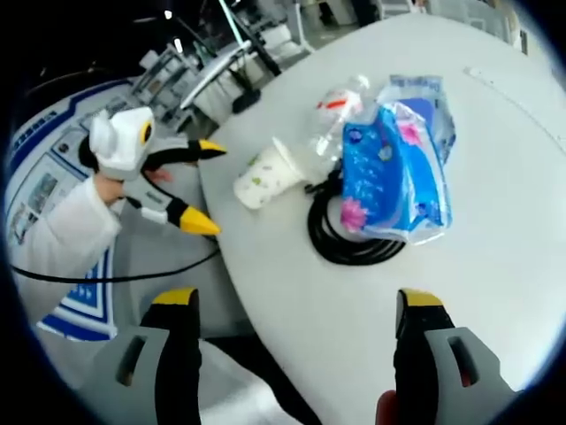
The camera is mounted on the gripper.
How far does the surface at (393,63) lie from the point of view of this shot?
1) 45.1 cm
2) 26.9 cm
2
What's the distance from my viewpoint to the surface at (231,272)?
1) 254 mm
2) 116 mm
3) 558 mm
1
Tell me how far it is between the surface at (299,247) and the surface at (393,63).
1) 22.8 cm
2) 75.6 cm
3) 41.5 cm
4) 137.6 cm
3
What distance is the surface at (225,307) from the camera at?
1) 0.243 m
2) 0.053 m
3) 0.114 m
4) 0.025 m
1
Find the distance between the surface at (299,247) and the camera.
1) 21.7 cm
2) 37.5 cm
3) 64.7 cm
1
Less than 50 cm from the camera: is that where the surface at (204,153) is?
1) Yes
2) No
1
